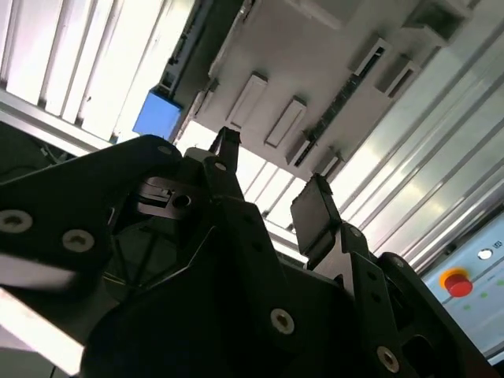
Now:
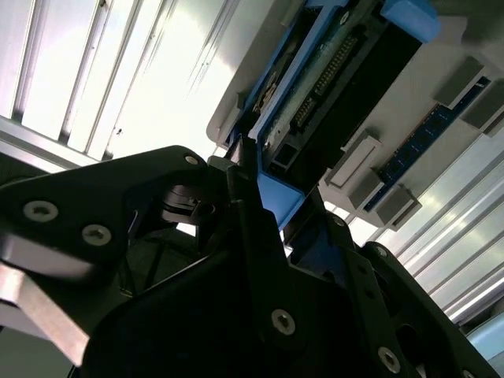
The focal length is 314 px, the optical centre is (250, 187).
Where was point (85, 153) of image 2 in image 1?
[60, 116]
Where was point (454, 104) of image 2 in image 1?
[360, 71]
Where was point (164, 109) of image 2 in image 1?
[125, 79]
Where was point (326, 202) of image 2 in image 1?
[268, 163]
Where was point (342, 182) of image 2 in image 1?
[277, 142]
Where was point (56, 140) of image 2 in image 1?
[35, 105]
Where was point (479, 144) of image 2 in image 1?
[398, 108]
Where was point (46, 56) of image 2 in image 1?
[25, 32]
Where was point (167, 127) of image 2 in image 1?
[128, 94]
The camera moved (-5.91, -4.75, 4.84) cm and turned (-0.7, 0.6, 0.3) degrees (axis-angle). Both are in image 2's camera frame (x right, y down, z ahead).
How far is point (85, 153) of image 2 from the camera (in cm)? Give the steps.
Same point in image 1: (60, 116)
Lens distortion: small
With the camera's turn undone = (60, 116) rotated by (0.7, -0.6, -0.3) degrees = (55, 112)
Parallax in y = 112 - 153 = -41 px
Pixels from centre = 112 - 187 = -75 px
Depth = (focal length * move down - pixels from centre * move ahead) / parallax = (314 * (-4.75) - (-75) * 4.84) / (-41) = (-1491.5 - (-363)) / (-41) = -1128.5 / (-41) = 27.5 cm
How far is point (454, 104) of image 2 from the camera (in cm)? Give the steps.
Same point in image 1: (360, 71)
Lens distortion: small
With the camera's turn undone = (360, 71) rotated by (0.7, -0.6, -0.3) degrees = (356, 66)
Parallax in x = 356 - 454 = -98 px
Pixels from centre = 356 - 250 = 106 px
Depth = (focal length * move right - pixels from centre * move ahead) / parallax = (314 * (-5.91) - 106 * 4.84) / (-98) = (-1855.74 - 513.04) / (-98) = -2368.78 / (-98) = 24.2 cm
